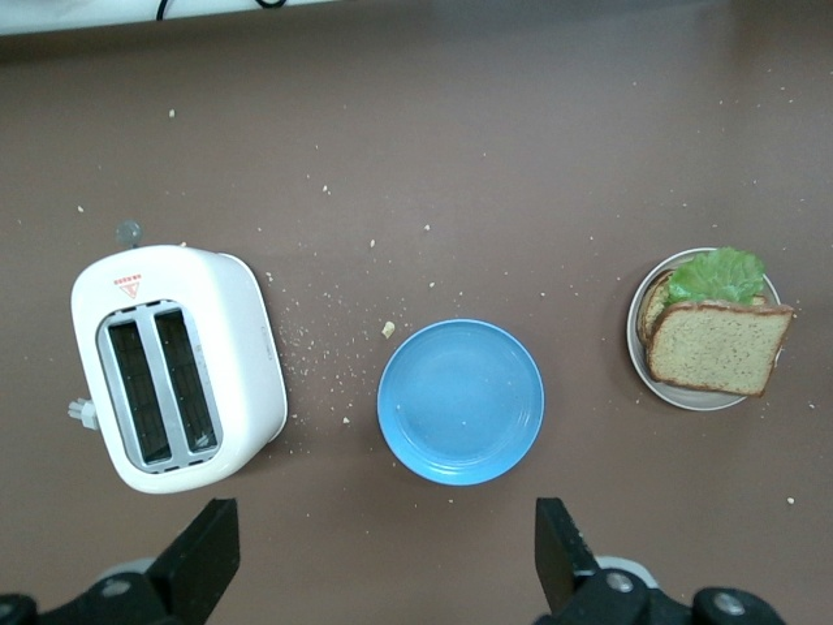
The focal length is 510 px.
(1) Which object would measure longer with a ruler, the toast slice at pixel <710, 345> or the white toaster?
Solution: The white toaster
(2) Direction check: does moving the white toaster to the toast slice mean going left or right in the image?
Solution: Right
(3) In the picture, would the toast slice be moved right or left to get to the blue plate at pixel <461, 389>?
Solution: Left
